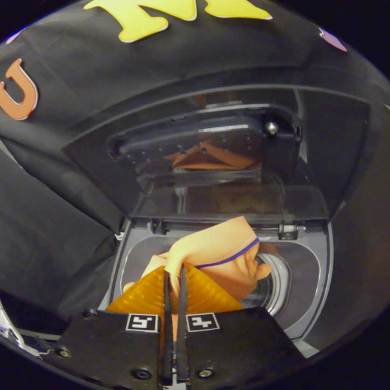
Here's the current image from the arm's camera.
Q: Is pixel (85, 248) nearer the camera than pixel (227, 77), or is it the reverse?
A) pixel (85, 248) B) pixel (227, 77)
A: B
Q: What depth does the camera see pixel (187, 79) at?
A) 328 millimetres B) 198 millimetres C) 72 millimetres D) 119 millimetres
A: A
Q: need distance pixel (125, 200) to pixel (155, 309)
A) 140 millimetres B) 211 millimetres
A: B
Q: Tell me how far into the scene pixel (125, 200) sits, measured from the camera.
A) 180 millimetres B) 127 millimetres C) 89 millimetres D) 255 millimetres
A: D
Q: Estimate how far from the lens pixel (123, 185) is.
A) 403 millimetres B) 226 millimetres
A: B
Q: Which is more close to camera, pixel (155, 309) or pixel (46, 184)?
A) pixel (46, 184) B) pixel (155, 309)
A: B
